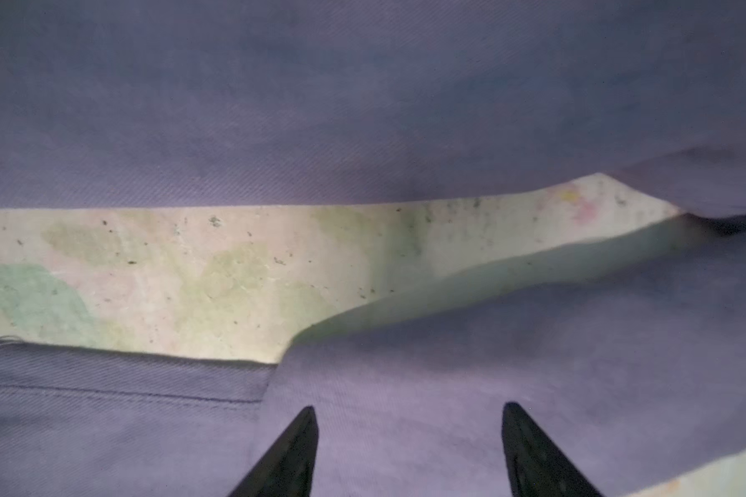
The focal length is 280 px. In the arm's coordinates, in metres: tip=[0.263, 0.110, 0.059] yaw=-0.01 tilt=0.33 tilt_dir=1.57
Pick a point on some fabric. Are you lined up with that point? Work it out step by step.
Fabric: pixel (168, 99)
Going straight down, the gripper lands at: (403, 371)
Offset right in the picture ~ -0.095 m
Offset up in the picture ~ 0.107 m
Picture right, in the arm's axes = (cos(yaw), sin(yaw)) = (cos(-0.01), sin(-0.01)) = (1.000, -0.010)
Picture up, in the arm's axes = (-sin(yaw), cos(yaw)) = (0.010, 1.000)
Move = offset right * picture right + offset up * picture up = -0.095 * (1.000, -0.010) + 0.107 * (0.010, 1.000) = (-0.094, 0.108) m
Goal = tip + move = (0.263, 0.110) + (-0.094, 0.108) = (0.169, 0.218) m
Length of the move = sqrt((-0.094)**2 + 0.108**2) = 0.143 m
Lined up (within 0.02 m)? 0.143 >= 0.02, so no
